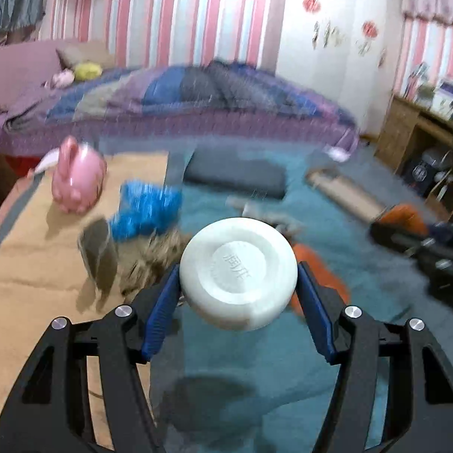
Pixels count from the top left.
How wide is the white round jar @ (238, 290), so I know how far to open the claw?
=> roughly 2.2 inches
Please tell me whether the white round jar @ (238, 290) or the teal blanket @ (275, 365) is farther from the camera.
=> the teal blanket
